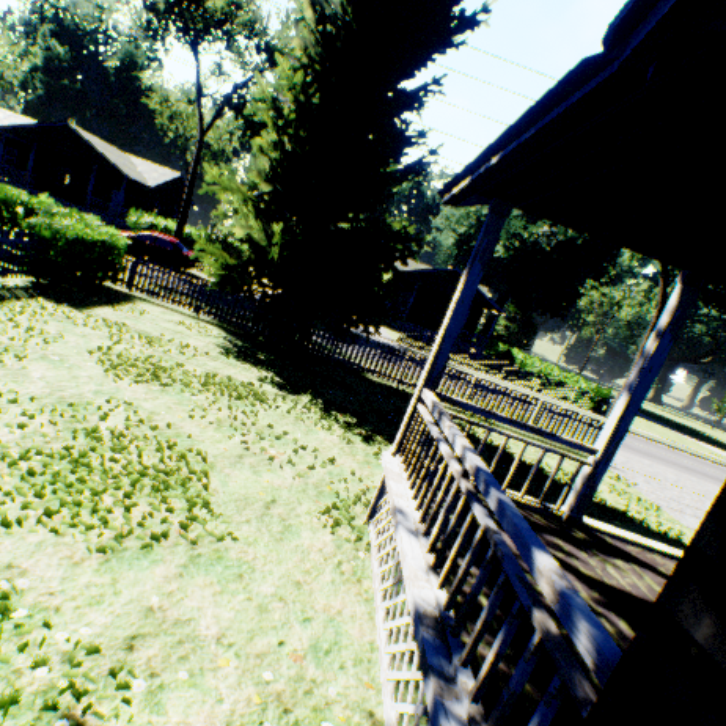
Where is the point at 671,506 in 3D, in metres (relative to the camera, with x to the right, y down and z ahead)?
(8.98, 4.29, 15.44)

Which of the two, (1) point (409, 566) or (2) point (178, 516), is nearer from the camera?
(1) point (409, 566)

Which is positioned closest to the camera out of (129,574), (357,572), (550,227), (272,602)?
(129,574)

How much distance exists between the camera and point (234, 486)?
6.49m

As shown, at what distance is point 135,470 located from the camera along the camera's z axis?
585 centimetres

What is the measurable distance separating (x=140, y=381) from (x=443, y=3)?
12546 mm

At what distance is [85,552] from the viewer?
13.9 feet

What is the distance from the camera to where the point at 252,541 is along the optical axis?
5413mm

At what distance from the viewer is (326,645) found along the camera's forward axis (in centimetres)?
431

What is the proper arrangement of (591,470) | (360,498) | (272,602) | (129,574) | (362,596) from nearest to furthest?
(129,574)
(272,602)
(362,596)
(591,470)
(360,498)

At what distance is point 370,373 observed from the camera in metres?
18.3

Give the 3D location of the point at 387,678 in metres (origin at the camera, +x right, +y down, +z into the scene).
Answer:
(0.19, 2.65, 4.09)

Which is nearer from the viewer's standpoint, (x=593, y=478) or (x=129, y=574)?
(x=129, y=574)

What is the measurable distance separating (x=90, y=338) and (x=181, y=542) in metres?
7.23

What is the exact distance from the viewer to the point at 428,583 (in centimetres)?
390

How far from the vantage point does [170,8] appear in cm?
2973

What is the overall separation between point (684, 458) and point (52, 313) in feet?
103

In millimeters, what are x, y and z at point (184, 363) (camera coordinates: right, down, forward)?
(-4100, 43, 11149)

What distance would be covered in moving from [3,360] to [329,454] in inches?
218

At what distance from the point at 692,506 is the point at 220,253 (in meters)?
16.7

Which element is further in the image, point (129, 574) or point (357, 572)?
point (357, 572)

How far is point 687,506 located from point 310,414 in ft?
42.0

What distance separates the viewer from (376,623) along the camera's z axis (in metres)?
4.88
